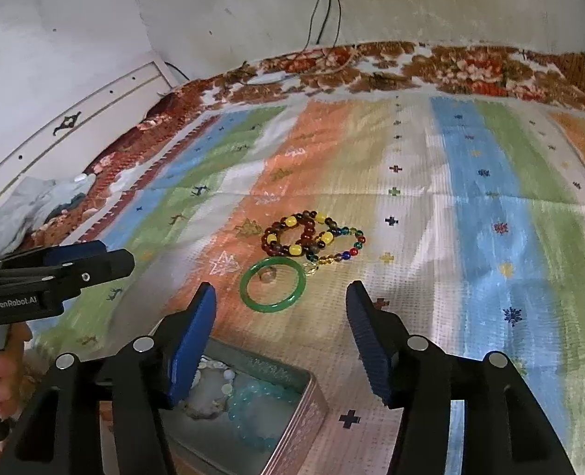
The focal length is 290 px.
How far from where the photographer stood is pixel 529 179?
1.043 feet

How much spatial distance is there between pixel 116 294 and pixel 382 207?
0.38 m

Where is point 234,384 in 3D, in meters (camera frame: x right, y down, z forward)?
(-0.050, 0.132, 0.228)

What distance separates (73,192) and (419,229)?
2.805 ft

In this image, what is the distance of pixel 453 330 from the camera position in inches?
8.46

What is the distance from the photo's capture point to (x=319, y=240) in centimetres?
33.3

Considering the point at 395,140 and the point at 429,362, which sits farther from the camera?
the point at 395,140

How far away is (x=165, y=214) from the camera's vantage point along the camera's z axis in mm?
471

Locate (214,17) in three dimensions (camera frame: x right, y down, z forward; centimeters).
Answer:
(-33.5, -94.2, 92.3)

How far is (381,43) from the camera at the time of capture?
81.2cm

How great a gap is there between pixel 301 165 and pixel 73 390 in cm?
46.7

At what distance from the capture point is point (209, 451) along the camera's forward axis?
0.18 m

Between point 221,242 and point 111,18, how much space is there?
1.32m

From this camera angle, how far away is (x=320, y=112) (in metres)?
0.63

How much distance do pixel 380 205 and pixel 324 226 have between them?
0.259ft

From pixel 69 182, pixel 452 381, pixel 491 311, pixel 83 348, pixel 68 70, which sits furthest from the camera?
pixel 68 70

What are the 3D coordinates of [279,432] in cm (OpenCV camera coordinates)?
(-1.0, 15.6, 18.9)

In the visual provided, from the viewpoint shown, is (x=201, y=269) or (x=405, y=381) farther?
(x=201, y=269)

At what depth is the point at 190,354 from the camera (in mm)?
84

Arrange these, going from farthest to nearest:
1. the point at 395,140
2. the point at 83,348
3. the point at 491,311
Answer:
1. the point at 395,140
2. the point at 83,348
3. the point at 491,311

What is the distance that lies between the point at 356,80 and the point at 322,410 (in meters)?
0.84

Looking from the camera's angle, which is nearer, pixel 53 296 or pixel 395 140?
pixel 53 296

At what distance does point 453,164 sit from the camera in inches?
14.90
